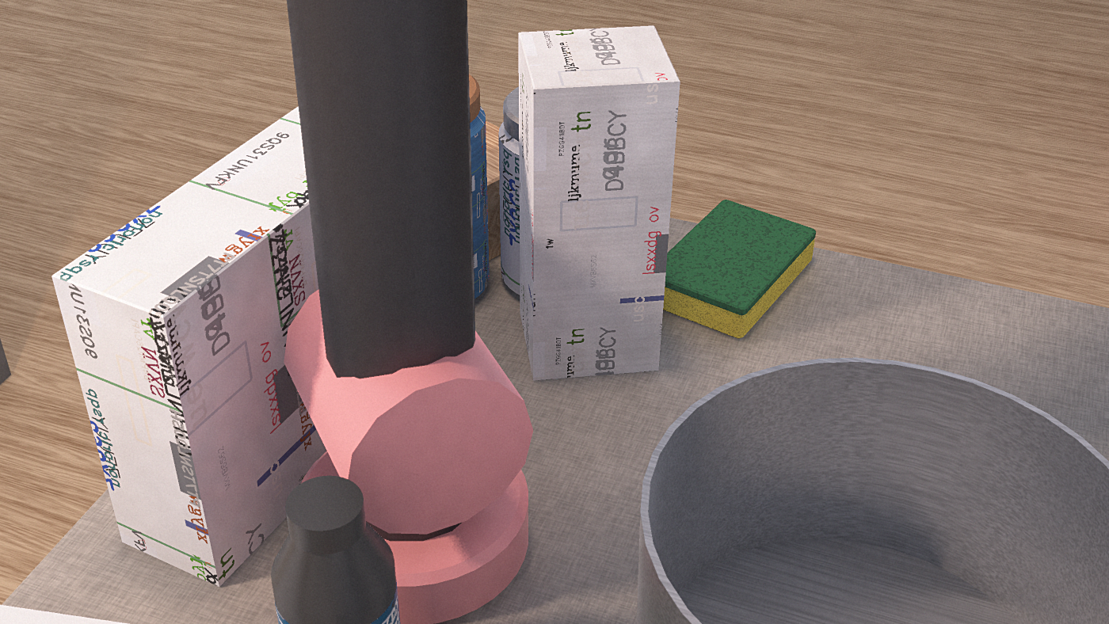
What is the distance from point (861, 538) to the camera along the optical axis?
657 millimetres

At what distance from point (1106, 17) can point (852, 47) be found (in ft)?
2.24

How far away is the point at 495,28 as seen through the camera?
10.482ft

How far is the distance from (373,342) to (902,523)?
277mm

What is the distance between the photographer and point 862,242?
97.31 inches

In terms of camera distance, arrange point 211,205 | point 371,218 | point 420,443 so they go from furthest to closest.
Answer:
1. point 211,205
2. point 420,443
3. point 371,218

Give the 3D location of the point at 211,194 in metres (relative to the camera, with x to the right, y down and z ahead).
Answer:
(-0.158, -0.054, 0.613)

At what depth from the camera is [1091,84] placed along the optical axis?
3.00 meters

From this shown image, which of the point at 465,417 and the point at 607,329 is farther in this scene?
the point at 607,329

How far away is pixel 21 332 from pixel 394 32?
6.418ft

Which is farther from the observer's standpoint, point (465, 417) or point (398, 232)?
point (465, 417)

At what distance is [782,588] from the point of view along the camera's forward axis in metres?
0.63

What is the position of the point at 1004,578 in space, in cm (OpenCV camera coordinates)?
(21.0, 12.4, 61.9)

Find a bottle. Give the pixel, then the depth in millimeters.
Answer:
[333,560], 513 millimeters

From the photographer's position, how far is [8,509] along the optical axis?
1.90 m

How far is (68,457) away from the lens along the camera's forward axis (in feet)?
6.52

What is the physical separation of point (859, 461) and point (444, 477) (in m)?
0.20

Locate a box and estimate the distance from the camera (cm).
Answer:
(594, 198), 69.3 cm

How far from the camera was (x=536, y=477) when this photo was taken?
69.9 centimetres
